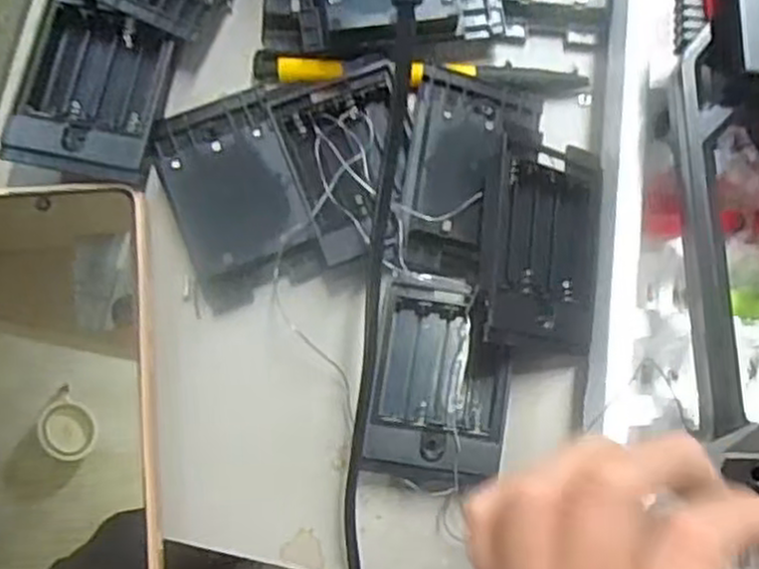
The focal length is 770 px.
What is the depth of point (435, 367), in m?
0.299
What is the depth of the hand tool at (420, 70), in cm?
31.6
